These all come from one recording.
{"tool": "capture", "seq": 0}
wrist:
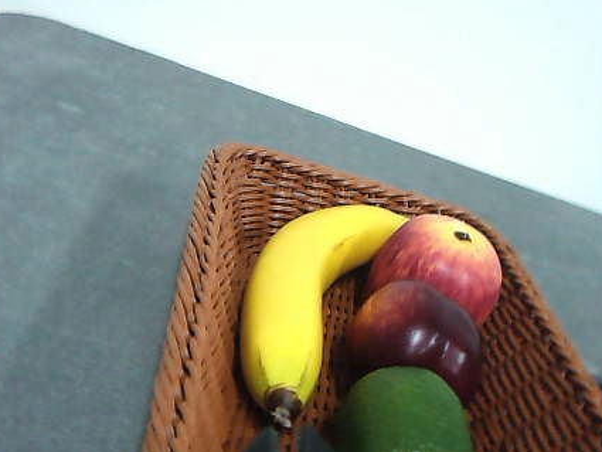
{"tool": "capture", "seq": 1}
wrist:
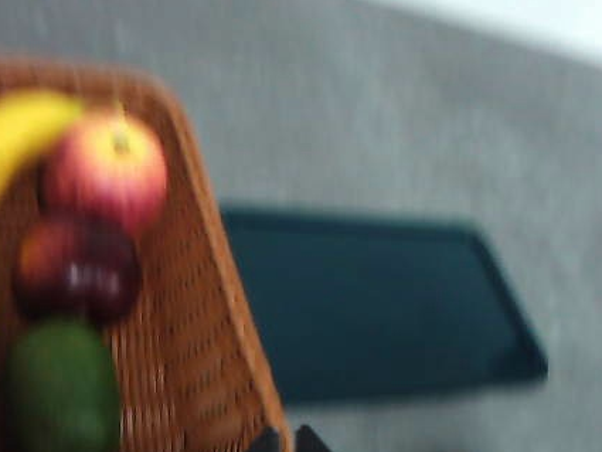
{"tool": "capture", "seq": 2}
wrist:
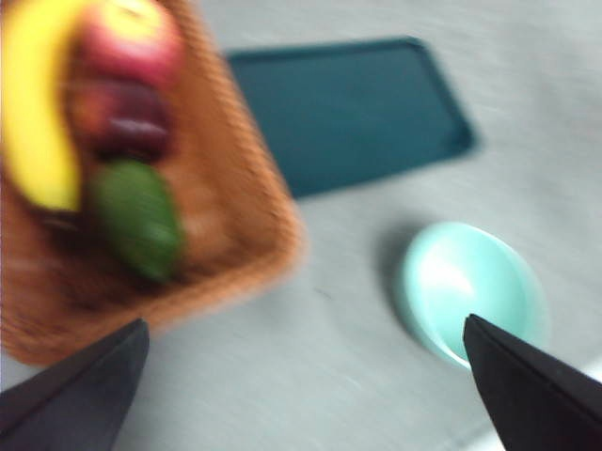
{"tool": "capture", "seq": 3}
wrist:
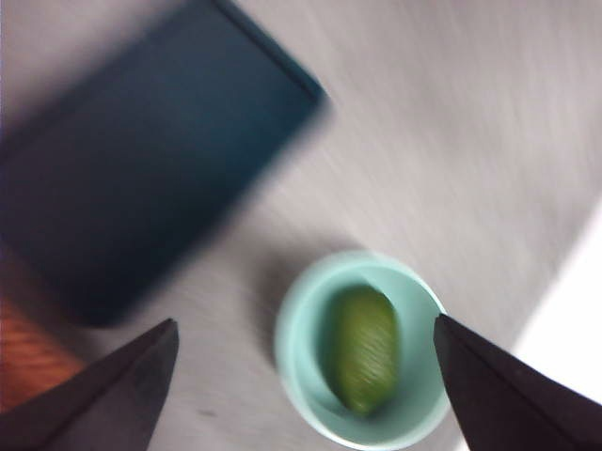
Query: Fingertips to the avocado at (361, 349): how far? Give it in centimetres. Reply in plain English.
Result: From the fingertips, the distance to the avocado at (361, 349) comes to 18.0 cm.
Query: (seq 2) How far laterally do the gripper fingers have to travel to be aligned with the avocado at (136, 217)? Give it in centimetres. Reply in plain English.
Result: To line the gripper up with the avocado at (136, 217), it needs to move 11.2 cm left.
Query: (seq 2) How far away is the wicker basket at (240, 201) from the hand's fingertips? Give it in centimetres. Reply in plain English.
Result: Measured from the fingertips, the wicker basket at (240, 201) is 23.0 cm away.
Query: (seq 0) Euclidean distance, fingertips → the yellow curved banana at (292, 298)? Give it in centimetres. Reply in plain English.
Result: The straight-line distance between the gripper tips and the yellow curved banana at (292, 298) is 17.0 cm.
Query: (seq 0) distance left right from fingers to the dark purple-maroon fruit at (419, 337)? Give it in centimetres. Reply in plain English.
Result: The lateral shift required before the jaws line up with the dark purple-maroon fruit at (419, 337) is 5.8 cm right.
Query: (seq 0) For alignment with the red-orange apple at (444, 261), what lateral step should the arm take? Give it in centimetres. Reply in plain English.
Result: The off-center distance of the red-orange apple at (444, 261) from the gripper centerline is 7.9 cm right.
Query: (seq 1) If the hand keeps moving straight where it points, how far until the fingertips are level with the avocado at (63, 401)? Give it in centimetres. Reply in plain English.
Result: Ignoring sideways offset, the avocado at (63, 401) is ahead of the fingertips along the tool axis by 14.7 cm.
